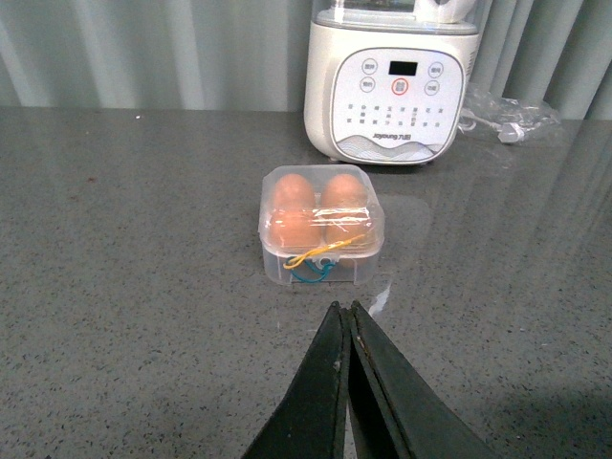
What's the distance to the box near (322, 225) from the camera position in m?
0.298

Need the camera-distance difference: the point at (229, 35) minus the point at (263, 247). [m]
0.338

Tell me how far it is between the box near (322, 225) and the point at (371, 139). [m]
0.206

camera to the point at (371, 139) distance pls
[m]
0.460

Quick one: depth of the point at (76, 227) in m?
0.374

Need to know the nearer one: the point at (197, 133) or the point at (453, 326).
point at (453, 326)

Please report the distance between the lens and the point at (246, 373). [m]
0.245

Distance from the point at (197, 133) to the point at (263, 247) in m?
0.372

